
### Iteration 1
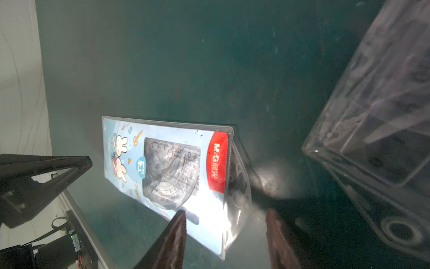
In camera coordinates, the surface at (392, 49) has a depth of 57 millimeters.
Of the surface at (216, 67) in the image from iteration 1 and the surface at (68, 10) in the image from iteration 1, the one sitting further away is the surface at (68, 10) in the image from iteration 1.
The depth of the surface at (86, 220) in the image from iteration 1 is 376 millimeters.

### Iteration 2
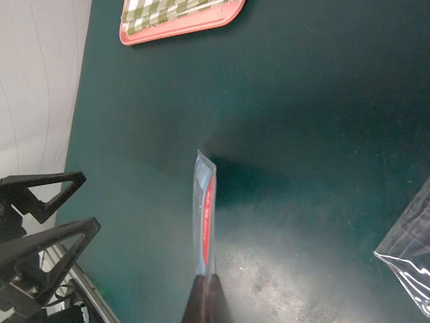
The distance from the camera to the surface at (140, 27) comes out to 423 millimeters.
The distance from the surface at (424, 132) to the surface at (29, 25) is 762 millimeters.
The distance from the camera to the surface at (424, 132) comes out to 185 millimeters.
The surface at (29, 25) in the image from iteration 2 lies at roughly 515 millimeters from the camera.
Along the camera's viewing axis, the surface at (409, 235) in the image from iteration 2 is 182 millimeters out.
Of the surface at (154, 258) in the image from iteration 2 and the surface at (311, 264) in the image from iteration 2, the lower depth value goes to the surface at (311, 264) in the image from iteration 2.
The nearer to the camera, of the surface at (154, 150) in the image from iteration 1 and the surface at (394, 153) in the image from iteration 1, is the surface at (394, 153) in the image from iteration 1.
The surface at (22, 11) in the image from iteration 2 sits 501 millimeters from the camera.
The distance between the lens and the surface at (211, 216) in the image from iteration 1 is 124 millimeters.
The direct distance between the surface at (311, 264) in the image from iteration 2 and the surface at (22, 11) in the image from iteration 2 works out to 755 millimeters.
